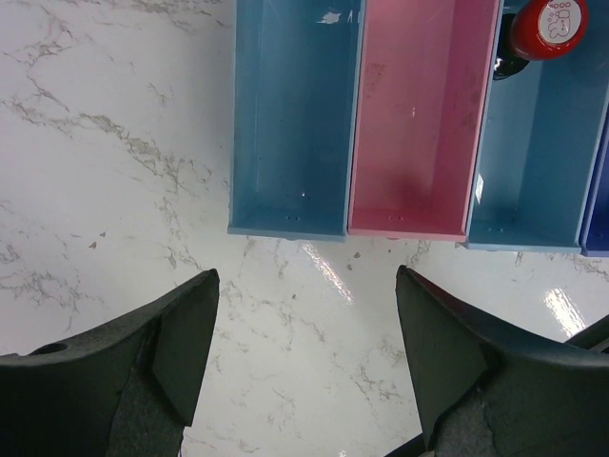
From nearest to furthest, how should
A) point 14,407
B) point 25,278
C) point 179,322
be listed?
point 14,407 < point 179,322 < point 25,278

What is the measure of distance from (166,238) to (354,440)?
0.260m

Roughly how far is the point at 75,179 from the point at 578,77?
14.74 inches

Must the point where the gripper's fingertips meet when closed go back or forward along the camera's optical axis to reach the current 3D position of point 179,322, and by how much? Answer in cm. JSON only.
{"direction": "back", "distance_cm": 4.5}

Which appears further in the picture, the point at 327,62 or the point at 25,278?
the point at 25,278

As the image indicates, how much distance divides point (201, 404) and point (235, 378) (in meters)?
0.044

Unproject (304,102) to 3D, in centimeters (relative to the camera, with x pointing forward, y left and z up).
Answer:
(28.6, 0.4, 9.8)

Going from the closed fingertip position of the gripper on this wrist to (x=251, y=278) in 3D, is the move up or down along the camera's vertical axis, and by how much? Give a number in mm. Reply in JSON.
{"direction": "down", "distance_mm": 23}

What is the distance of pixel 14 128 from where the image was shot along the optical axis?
0.291 meters

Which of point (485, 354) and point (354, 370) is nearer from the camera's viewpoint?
point (485, 354)

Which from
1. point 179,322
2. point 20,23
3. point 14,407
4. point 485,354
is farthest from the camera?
point 20,23

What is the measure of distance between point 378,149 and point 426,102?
51mm

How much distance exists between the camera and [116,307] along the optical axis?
12.84 inches

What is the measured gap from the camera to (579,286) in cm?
32.2

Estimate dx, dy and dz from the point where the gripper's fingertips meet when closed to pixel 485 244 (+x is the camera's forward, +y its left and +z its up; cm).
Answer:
(8.2, -11.1, 1.0)

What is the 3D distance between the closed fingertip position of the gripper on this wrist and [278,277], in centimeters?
17.4

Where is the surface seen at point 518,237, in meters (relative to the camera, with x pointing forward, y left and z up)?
(0.255, -0.143, -0.005)

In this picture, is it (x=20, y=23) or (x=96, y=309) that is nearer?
(x=20, y=23)

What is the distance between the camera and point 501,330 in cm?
8.5

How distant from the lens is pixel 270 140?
29.3 cm

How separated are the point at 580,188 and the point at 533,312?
141 mm

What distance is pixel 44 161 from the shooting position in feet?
0.974

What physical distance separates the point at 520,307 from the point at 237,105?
0.290m

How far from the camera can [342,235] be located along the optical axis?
0.229m

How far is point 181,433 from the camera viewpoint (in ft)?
0.351

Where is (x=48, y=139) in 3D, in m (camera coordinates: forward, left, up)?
(0.293, 0.208, 0.072)

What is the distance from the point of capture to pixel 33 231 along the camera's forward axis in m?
0.310
